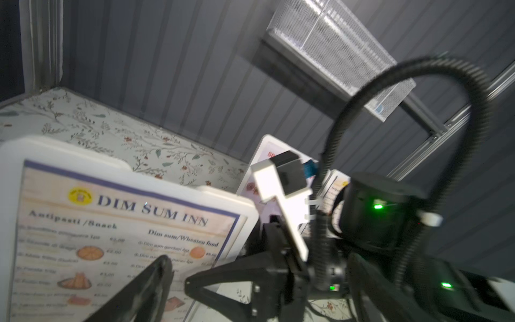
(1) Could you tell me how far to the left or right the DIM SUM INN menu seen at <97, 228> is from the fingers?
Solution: That's 11.8 centimetres to the left.
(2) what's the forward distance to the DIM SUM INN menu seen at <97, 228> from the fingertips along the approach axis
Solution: Approx. 3.5 centimetres.
